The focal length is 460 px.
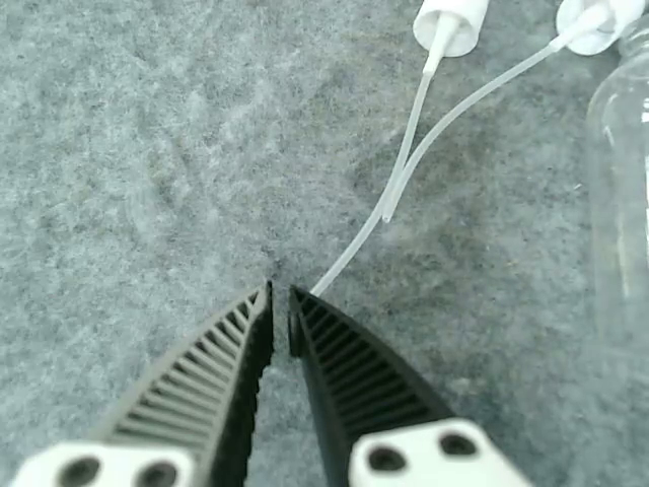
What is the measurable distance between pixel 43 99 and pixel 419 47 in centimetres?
15.0

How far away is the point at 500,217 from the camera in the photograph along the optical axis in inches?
6.35

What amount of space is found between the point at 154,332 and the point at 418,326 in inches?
3.68

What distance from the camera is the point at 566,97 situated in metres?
0.169

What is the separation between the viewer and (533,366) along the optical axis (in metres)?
0.152

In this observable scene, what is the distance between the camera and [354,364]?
0.103 meters

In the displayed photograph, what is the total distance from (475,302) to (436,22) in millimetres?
104

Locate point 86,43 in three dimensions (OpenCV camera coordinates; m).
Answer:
(-0.096, -0.083, 0.186)

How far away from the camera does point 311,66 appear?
17.8 centimetres

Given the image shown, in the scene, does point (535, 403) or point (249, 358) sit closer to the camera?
point (249, 358)

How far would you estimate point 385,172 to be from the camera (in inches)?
6.62

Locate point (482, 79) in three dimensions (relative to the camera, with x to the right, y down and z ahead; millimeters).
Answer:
(59, -63, 172)

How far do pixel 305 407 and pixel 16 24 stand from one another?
192 millimetres

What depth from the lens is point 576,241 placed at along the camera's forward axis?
158 mm

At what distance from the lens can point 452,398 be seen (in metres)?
0.151

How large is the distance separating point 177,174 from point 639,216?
16.3 cm

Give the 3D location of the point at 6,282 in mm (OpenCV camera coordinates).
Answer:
(-117, 13, 169)

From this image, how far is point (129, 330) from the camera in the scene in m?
0.165

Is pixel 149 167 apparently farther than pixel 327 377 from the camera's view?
Yes

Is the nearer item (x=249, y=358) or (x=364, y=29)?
(x=249, y=358)

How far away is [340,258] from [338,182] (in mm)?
29
